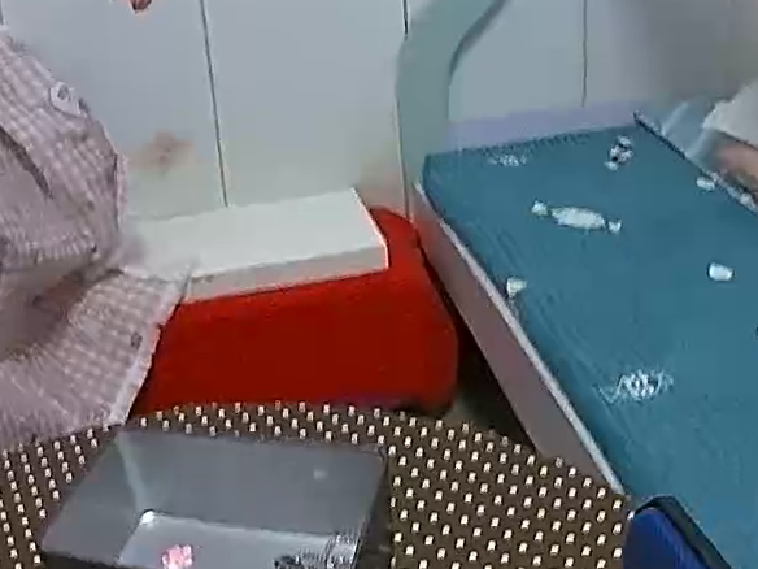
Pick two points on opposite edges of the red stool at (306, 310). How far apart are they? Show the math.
Real size ≈ 48.6 cm
Edges: (176, 311), (447, 310)
Apparent size = sqrt((447 - 176)^2 + (311 - 310)^2) = 271 px
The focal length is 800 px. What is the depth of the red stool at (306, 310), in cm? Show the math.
Distance from the camera = focal length * real size / apparent size = 800 * 48.6 / 271 = 143.5 cm
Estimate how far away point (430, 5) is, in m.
1.520
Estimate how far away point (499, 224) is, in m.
1.351
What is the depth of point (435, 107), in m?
1.603
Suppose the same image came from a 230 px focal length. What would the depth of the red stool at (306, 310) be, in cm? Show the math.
Distance from the camera = focal length * real size / apparent size = 230 * 48.6 / 271 = 41.2 cm
